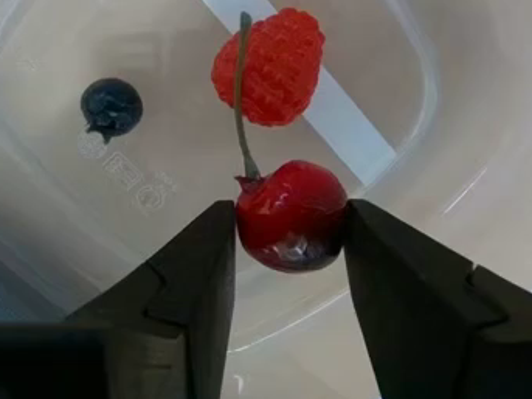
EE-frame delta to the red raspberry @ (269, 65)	0.2 cm to the left, 3.1 cm up, 1.3 cm forward.
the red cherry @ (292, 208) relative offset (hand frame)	0.2 cm to the right, 0.9 cm up, 1.1 cm back.
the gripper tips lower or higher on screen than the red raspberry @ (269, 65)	Lower.
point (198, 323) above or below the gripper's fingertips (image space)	Below.
